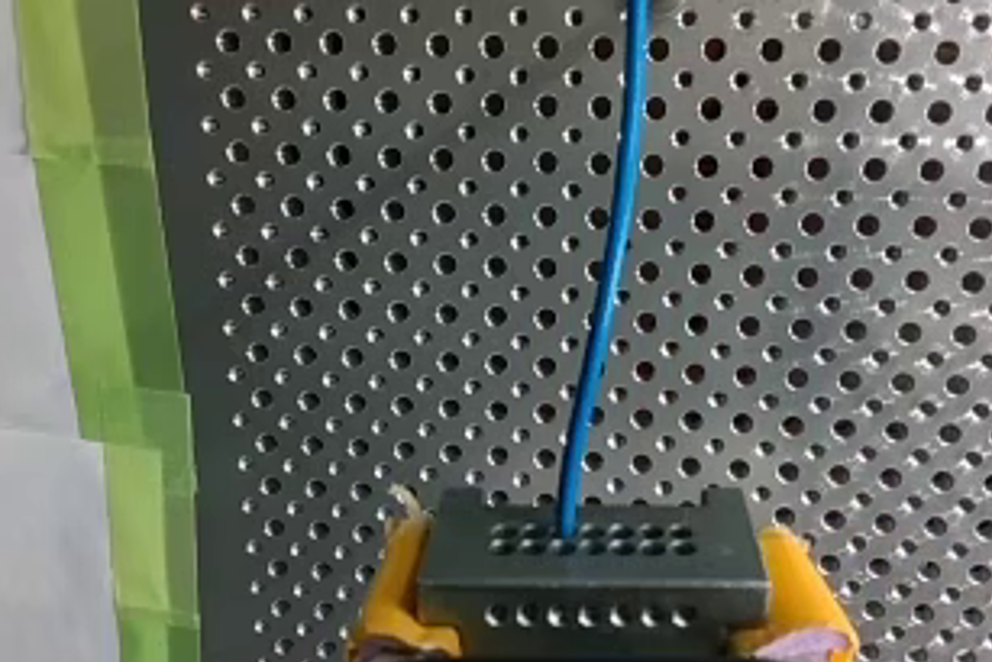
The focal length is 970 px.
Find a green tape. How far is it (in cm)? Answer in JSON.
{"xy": [79, 33], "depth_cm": 36.9}
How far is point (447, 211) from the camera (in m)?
0.38
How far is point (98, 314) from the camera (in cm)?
40.6
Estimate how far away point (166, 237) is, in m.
0.39
